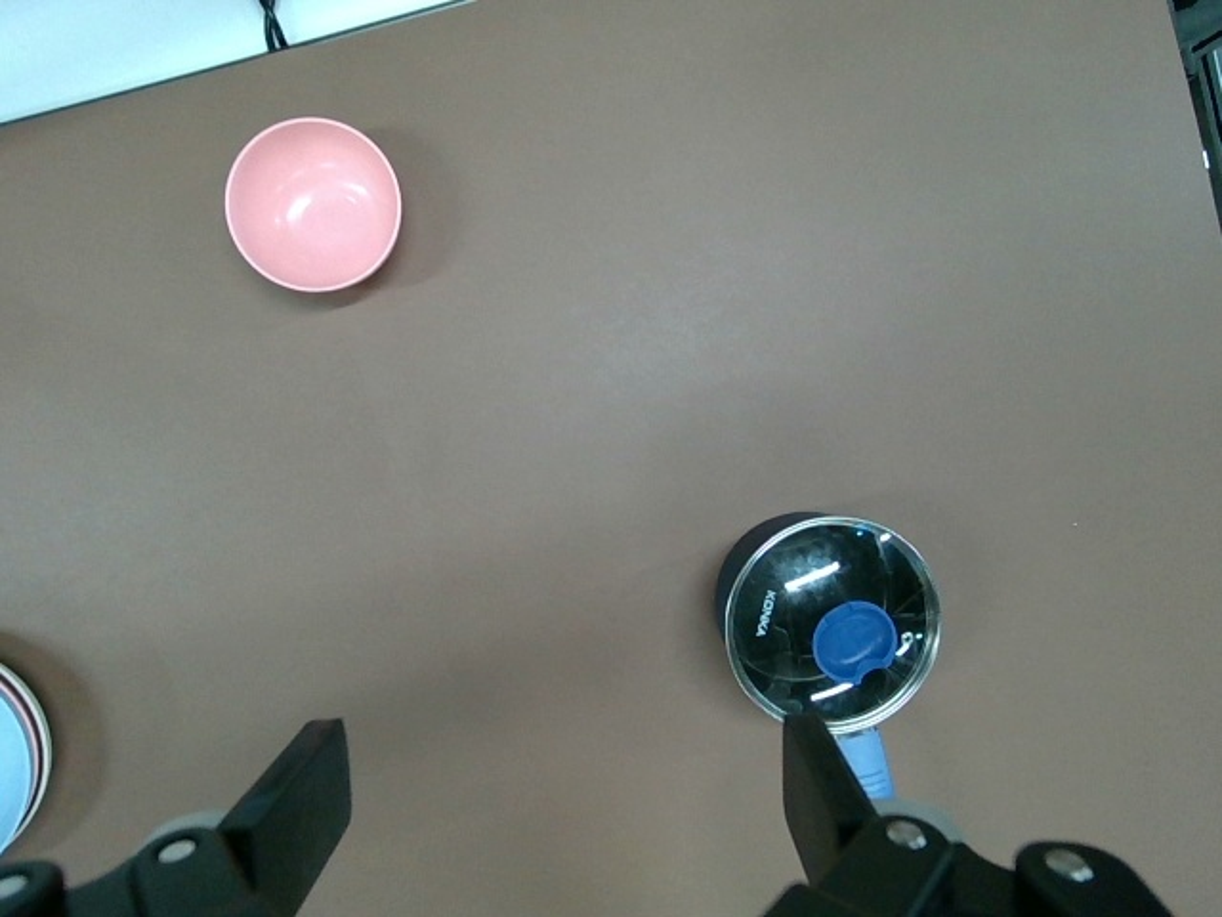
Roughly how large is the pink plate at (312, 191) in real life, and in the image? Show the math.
Real size ≈ 13.8 cm
Opposite edges: (226, 204), (400, 204)
Size in pixels = 400 - 226 = 174 px
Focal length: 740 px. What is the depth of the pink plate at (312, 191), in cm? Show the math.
Depth = focal length × real size / size in pixels = 740 × 13.8 / 174 = 58.7 cm
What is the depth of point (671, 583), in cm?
65.4
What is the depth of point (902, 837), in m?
0.103
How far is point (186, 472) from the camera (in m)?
0.637
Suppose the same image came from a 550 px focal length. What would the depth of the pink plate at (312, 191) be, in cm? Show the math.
Depth = focal length × real size / size in pixels = 550 × 13.8 / 174 = 43.6 cm
